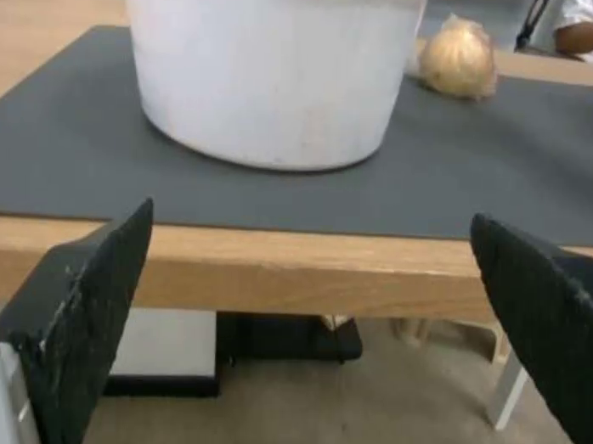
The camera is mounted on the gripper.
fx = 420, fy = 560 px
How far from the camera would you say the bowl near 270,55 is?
about 0.238 meters
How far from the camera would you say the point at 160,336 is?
about 1.031 meters
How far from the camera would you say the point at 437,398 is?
about 1.245 meters
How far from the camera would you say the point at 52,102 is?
about 0.313 meters
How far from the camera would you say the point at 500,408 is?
about 1.173 meters
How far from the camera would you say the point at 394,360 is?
about 1.327 meters
